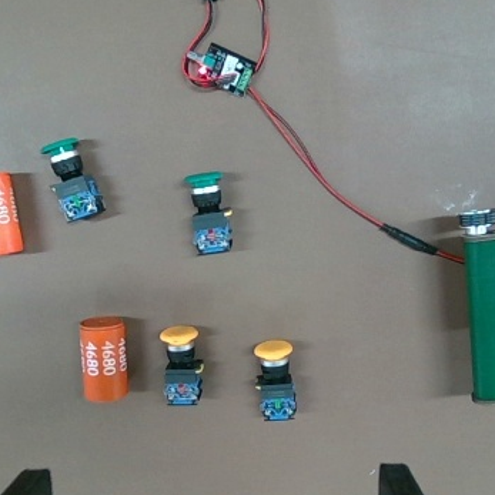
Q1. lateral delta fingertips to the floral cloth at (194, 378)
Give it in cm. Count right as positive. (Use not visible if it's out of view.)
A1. not visible

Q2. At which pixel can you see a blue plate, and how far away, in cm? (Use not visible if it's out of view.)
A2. not visible

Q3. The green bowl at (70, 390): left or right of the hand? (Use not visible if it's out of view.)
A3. not visible

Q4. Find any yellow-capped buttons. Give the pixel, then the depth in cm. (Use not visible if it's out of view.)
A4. (180, 365), 57 cm

